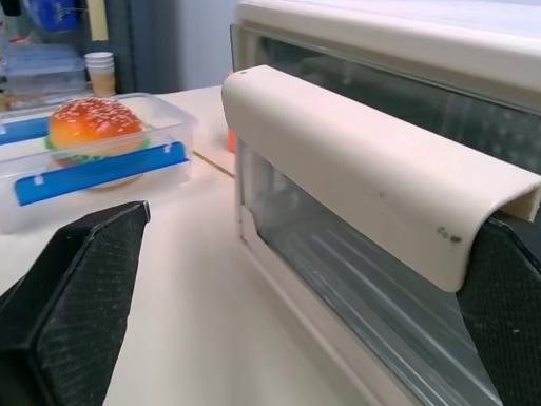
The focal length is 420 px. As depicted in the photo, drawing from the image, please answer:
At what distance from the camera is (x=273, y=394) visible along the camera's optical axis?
22.9cm

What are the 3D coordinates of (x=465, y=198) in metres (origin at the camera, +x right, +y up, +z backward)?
(0.037, 0.001, -0.079)

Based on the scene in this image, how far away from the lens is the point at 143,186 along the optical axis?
419mm

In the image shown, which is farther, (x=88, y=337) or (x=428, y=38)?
(x=428, y=38)

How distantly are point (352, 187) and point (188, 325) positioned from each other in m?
0.193

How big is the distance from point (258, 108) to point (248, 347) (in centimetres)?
15.9

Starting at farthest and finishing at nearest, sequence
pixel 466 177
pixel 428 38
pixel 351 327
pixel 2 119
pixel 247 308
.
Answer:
pixel 2 119 → pixel 247 308 → pixel 351 327 → pixel 428 38 → pixel 466 177

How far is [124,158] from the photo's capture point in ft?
1.218

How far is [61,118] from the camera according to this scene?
386mm

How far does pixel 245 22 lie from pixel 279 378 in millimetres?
204

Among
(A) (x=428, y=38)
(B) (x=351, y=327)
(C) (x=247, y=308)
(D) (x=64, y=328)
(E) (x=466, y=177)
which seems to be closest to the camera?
(D) (x=64, y=328)

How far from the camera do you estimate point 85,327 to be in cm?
6.8

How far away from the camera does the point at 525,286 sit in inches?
2.61

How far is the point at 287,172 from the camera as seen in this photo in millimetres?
147

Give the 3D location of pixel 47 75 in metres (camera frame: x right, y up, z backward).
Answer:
(-0.530, 0.304, -0.980)

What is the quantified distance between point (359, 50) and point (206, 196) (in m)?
0.271

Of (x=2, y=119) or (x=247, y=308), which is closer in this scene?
(x=247, y=308)

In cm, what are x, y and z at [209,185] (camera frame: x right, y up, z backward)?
(-6.3, 1.9, -43.3)

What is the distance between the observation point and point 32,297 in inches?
2.43

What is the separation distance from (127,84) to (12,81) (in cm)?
25.5

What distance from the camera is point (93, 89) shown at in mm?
1031

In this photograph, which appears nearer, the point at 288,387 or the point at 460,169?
the point at 460,169
